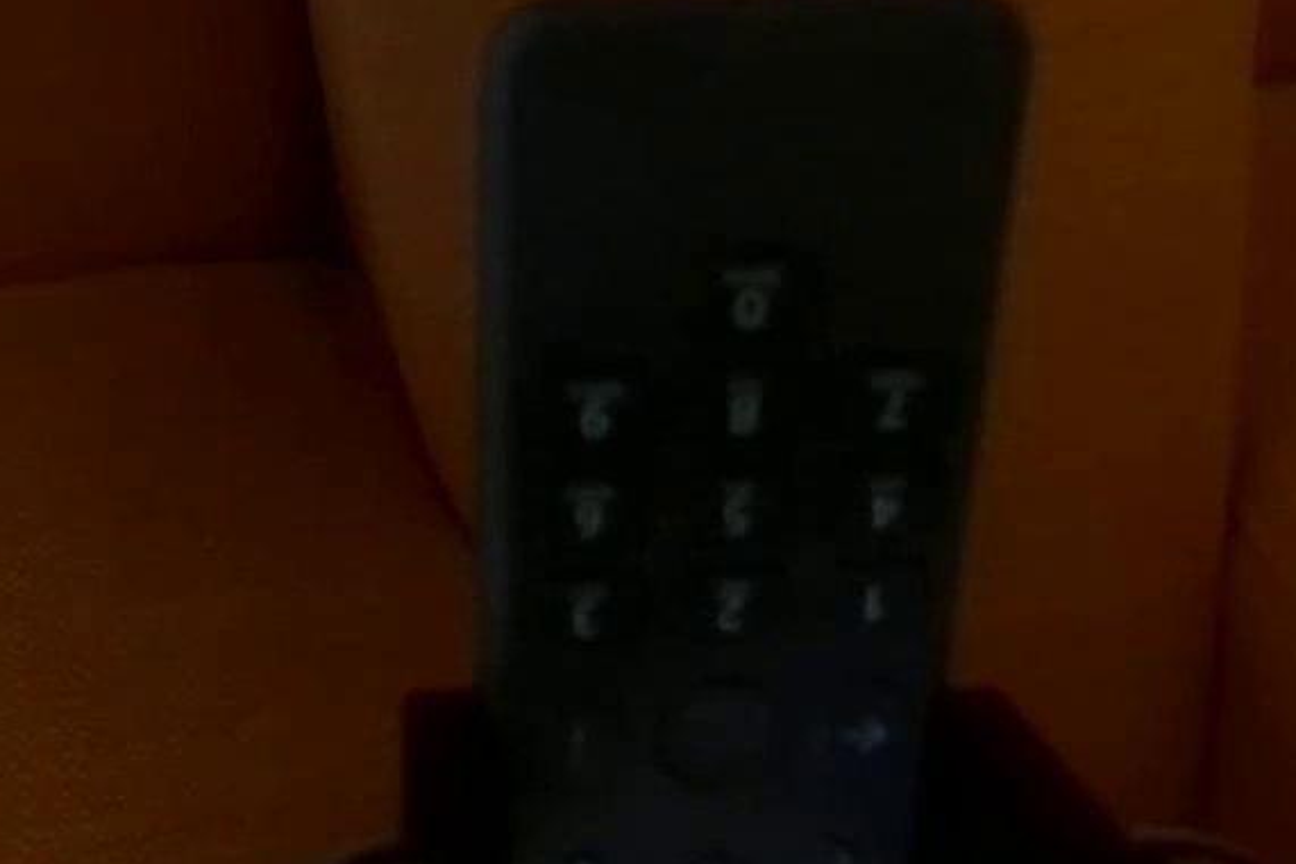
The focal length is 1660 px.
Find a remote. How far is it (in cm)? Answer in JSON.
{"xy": [747, 144], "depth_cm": 14.4}
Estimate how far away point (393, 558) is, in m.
0.39
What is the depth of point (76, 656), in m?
0.36
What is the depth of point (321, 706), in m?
0.36
